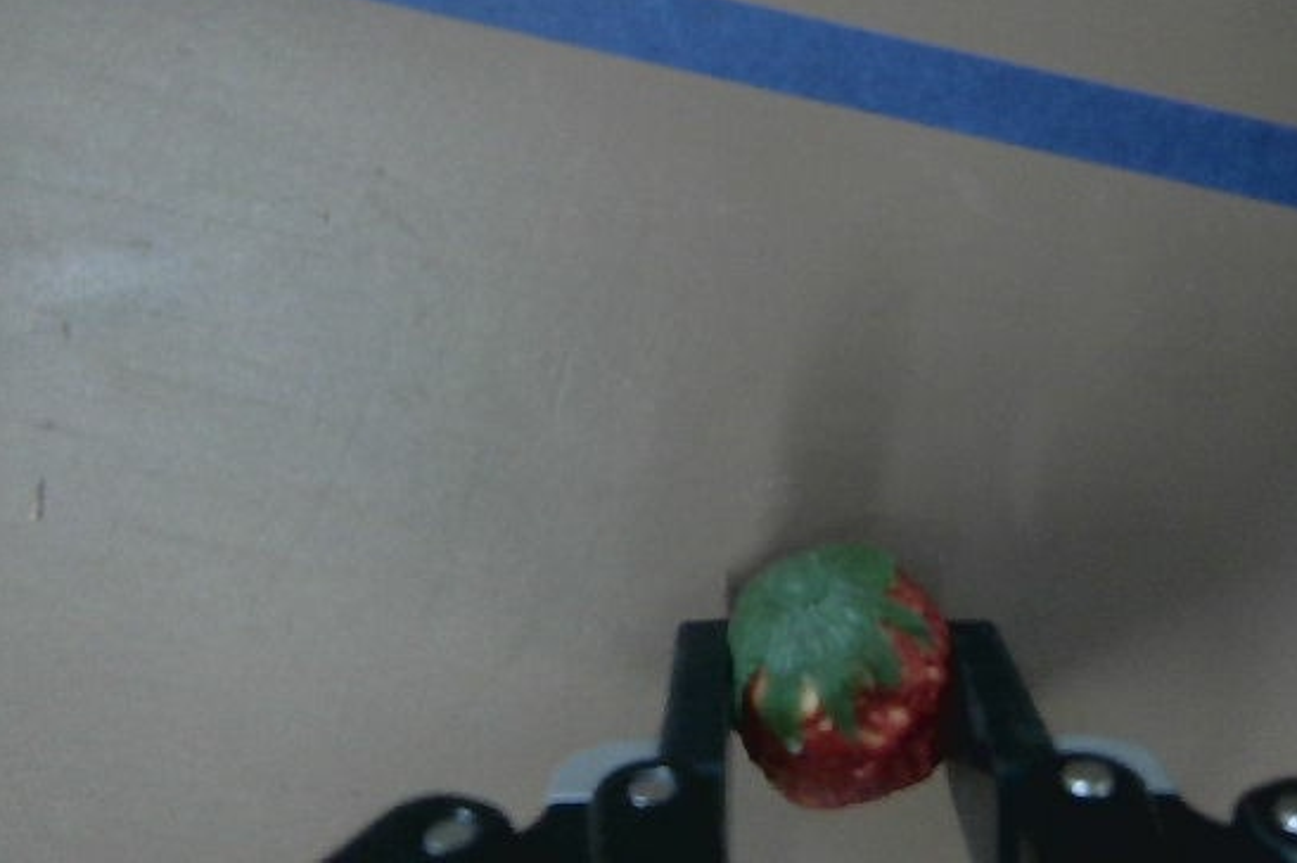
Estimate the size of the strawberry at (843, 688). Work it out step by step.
Physical size ≈ 3.2 cm
Endpoints: (829, 546), (855, 803)
Size in the image = √((855 − 829)² + (803 − 546)²) = 258 px
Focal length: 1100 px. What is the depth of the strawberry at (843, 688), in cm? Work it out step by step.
Depth = focal length × physical size ÷ size in the image = 1100 × 3.2 ÷ 258 = 13.6 cm
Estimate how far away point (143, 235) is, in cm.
15.0
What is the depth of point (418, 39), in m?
0.14
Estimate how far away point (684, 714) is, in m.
0.13
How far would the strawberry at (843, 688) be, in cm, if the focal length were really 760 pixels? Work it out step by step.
Depth = focal length × physical size ÷ size in the image = 760 × 3.2 ÷ 258 = 9.4 cm
